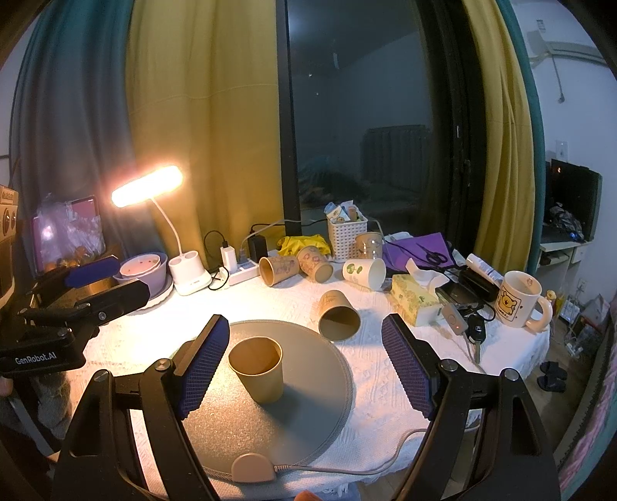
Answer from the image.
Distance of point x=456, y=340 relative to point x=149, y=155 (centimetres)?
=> Looks like 75.4 cm.
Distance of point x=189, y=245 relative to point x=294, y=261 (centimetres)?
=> Looks like 29.2 cm.
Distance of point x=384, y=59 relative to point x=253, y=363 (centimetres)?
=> Looks like 115.3 cm.
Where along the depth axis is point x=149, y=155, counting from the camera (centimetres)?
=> The camera is 44.1 cm from point x=149, y=155.
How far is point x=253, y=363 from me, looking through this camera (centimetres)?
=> Its depth is about 30.6 cm.
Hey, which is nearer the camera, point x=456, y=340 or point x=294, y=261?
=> The nearer one is point x=456, y=340.
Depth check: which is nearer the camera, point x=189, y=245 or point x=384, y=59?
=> Point x=189, y=245 sits closer.
